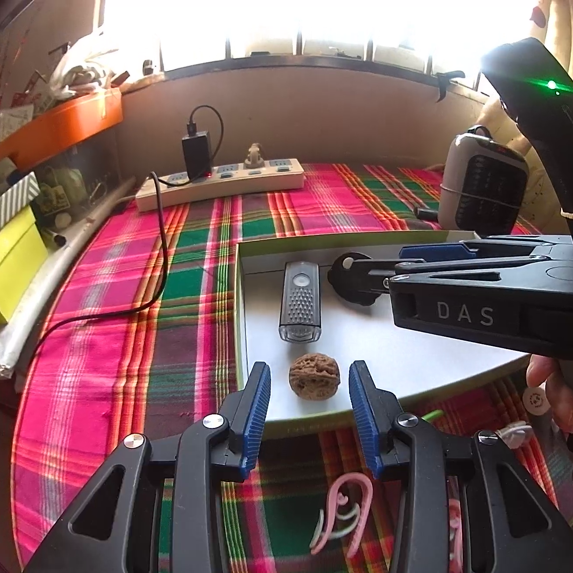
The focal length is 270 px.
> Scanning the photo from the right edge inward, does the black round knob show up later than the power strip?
no
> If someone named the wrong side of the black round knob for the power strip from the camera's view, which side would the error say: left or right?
right
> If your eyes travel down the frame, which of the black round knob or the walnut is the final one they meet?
the walnut
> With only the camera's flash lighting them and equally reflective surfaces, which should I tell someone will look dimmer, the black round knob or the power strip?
the power strip
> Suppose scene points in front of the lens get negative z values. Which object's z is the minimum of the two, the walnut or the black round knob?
the black round knob
